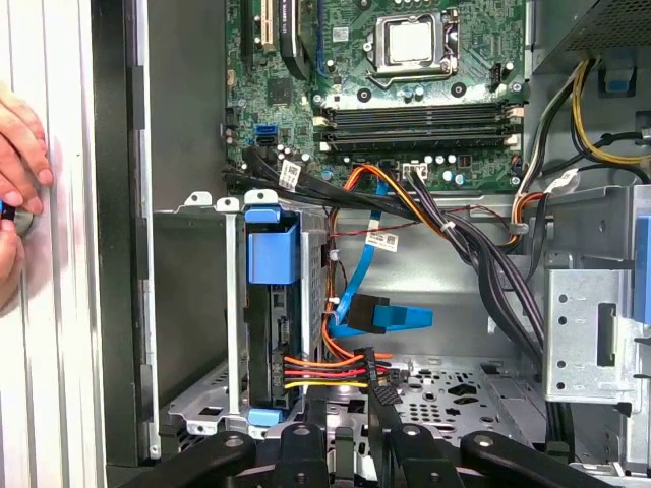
The surface at (x=114, y=236) is at a depth of 20.2 cm.
Depth-wise, of the surface at (x=244, y=58) and the surface at (x=480, y=271), the nearer is the surface at (x=480, y=271).
How much farther the surface at (x=87, y=305) is than the surface at (x=401, y=80) from the camera: 8.1 cm.
As the crow flies, the surface at (x=480, y=271) to the surface at (x=401, y=80) is 17.4 cm.
Relative to the camera, the surface at (x=553, y=239) sits at a depth of 25.6 cm.
The surface at (x=317, y=204) appears at a camera distance of 28.6 cm.
